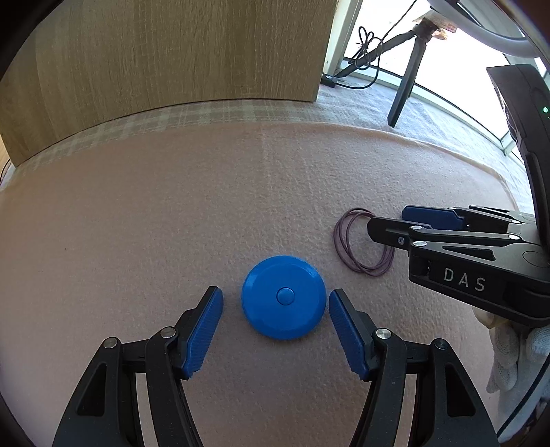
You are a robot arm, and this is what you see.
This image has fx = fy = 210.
If I'm looking through this camera, how far away is pixel column 144, row 286, in centimeters? Use a full sentence. The camera sees pixel column 144, row 286 at a depth of 11.9 cm.
Depth reading at pixel column 200, row 67, in centimeters? Use a full sentence. The camera sees pixel column 200, row 67 at a depth of 16.4 cm.
what's the real distance pixel column 144, row 286 to pixel column 231, row 364
Answer in centimeters. Use a full sentence. distance from pixel column 144, row 286 to pixel column 231, row 364 is roughly 7.6 cm
Distance of pixel column 255, row 68 from the lens, in centimeters? Use a full sentence. Pixel column 255, row 68 has a depth from the camera of 17.9 cm.
How far back from the lens is pixel column 231, row 364, in centimeters? Use a full sentence. The distance between the lens and pixel column 231, row 364 is 10.8 cm.
Farther one, pixel column 197, row 140 or pixel column 412, row 232? Use a full sentence. Of pixel column 197, row 140 and pixel column 412, row 232, the camera is farther from pixel column 197, row 140.
the depth at pixel column 110, row 176, in centimeters? Use a full sentence. Measured from the camera, pixel column 110, row 176 is 14.8 cm away.
Using depth, how far is pixel column 255, row 68 from pixel column 110, row 176, in centimeters? Use a full sentence. The distance from pixel column 255, row 68 to pixel column 110, row 176 is 18.8 cm.
